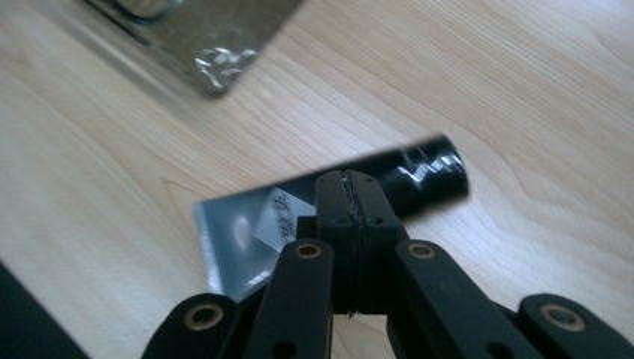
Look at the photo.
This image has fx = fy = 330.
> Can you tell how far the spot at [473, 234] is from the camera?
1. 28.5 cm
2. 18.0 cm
2.
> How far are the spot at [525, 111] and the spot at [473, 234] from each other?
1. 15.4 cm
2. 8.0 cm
2.
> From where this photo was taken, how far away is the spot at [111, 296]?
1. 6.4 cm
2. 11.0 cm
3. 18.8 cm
3.
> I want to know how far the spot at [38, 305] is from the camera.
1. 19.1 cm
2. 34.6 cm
1.
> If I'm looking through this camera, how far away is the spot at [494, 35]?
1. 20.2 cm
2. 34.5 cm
1.
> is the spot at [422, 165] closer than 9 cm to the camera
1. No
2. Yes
1.
